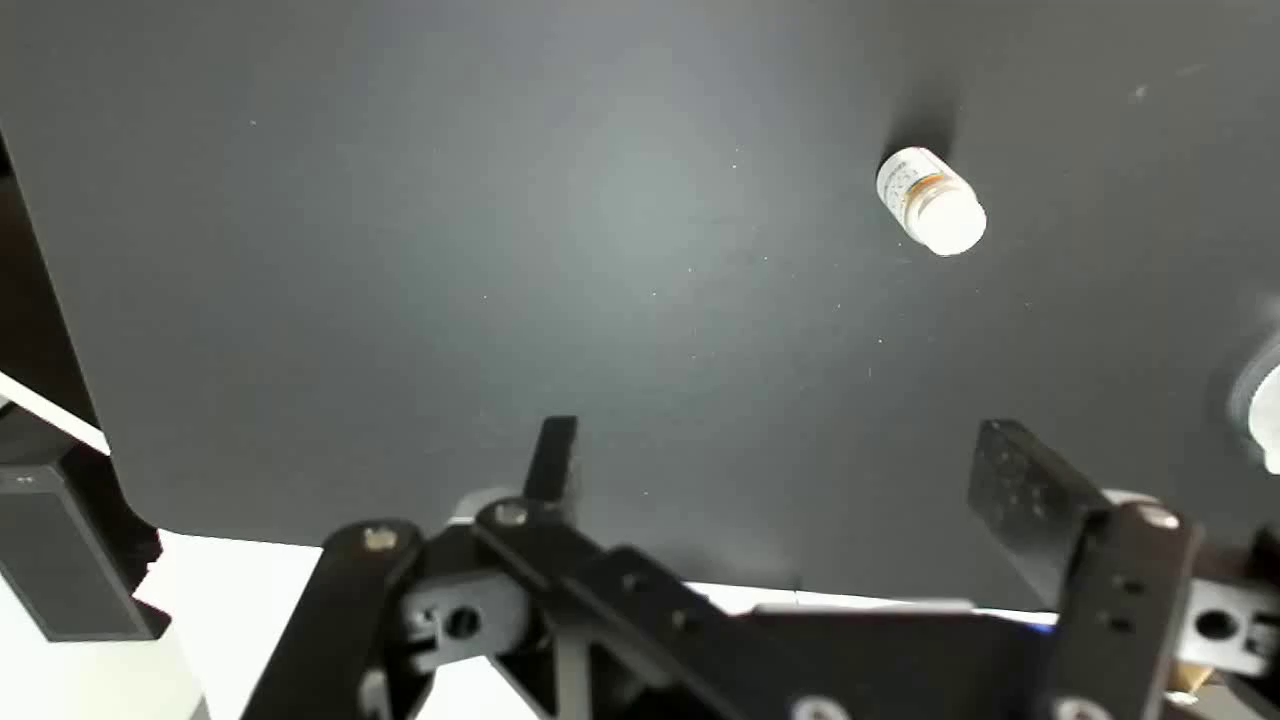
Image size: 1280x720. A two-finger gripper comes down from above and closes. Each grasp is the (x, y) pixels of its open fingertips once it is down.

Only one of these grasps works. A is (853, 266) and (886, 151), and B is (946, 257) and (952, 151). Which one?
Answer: B

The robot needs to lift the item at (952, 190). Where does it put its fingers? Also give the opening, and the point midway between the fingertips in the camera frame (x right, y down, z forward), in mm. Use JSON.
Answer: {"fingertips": [[897, 242], [977, 173]], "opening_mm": 69, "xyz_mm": [207, -110, 519]}

